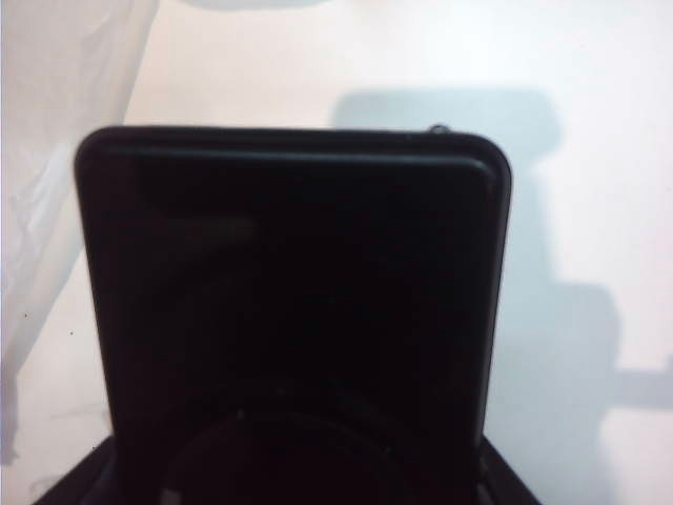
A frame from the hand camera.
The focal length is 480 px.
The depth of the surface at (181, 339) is 0.082 m.
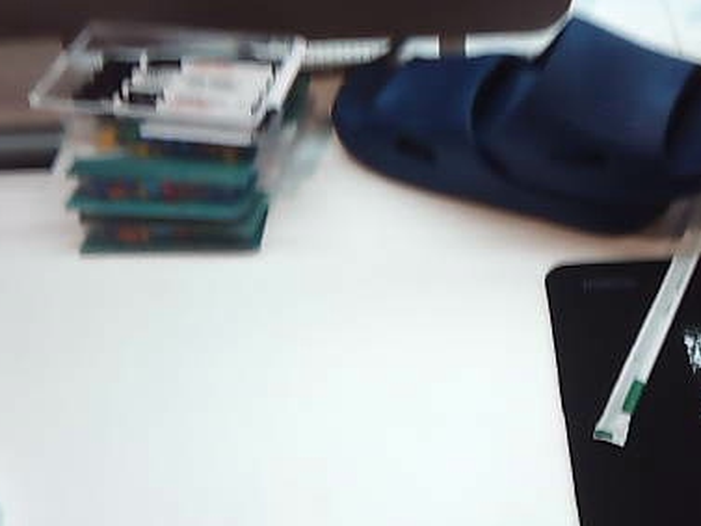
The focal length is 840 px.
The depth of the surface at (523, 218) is 0.605 m.
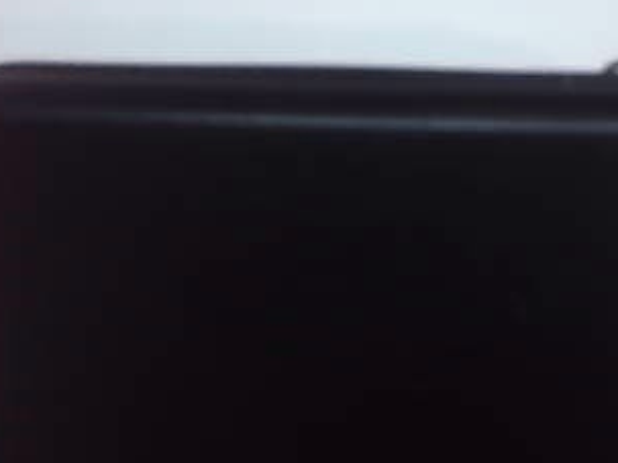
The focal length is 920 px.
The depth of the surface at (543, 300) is 0.074 m.
